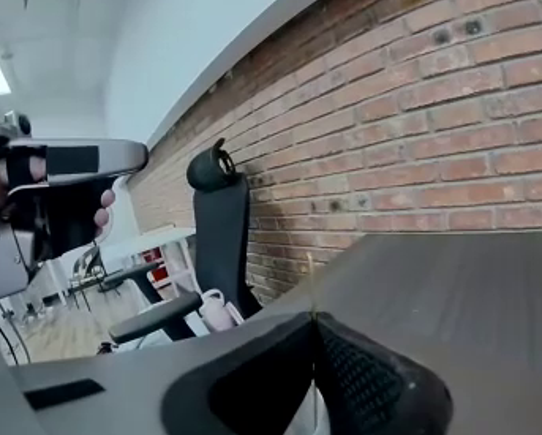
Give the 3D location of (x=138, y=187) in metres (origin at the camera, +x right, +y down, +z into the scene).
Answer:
(-1.645, -0.342, 2.858)

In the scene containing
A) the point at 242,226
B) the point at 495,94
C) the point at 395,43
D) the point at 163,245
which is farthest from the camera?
the point at 163,245

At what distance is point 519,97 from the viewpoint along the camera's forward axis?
262mm

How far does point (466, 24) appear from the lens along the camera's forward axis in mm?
284

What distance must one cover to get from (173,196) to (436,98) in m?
1.819

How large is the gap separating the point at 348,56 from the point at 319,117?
18.9cm

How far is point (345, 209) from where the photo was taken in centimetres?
66.5

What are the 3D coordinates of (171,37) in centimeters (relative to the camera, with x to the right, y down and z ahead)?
(-52.0, -84.4, 96.7)

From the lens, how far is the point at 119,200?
3488 mm

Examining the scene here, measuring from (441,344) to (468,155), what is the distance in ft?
1.242

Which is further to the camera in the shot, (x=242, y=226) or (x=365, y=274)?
(x=242, y=226)

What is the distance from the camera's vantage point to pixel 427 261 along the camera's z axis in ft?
1.302

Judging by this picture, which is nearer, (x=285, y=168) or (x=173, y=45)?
(x=285, y=168)

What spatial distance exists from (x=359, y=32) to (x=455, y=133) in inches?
13.76

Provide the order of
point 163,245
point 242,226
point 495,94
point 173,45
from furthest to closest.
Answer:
point 163,245 > point 173,45 > point 242,226 > point 495,94

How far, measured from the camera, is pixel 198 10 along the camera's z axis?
0.744m

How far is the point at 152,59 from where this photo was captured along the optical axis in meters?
1.214

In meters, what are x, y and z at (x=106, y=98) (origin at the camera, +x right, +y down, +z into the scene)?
(-2.353, -1.558, 2.890)

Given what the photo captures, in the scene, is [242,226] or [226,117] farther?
[226,117]

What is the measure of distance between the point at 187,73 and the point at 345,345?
3.666ft

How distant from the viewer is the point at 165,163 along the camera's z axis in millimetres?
1794

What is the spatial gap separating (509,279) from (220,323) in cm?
77.6

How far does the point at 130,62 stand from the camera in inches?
64.14
